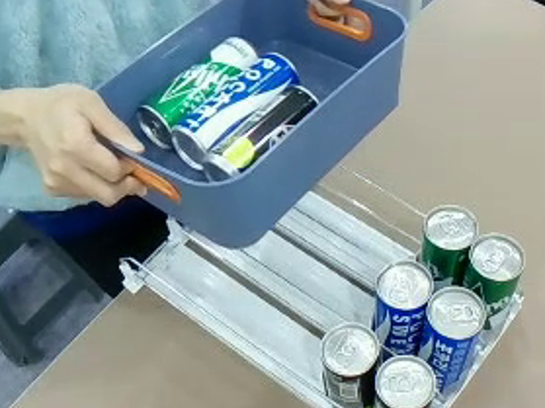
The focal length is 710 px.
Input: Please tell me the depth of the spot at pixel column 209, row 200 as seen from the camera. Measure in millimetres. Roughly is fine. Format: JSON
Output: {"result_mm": 573}
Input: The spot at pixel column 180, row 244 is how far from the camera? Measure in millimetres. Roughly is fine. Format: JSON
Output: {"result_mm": 824}
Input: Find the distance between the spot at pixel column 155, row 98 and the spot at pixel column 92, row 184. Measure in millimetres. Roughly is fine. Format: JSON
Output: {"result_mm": 142}
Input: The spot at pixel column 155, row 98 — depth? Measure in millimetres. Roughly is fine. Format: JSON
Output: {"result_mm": 691}
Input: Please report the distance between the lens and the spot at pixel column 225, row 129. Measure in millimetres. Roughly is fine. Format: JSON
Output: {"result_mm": 622}
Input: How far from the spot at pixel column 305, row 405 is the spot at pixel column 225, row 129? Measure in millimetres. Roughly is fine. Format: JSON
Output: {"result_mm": 290}
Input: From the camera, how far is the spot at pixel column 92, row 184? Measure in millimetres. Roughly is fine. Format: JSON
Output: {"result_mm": 585}
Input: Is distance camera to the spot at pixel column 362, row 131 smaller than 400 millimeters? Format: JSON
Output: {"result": false}
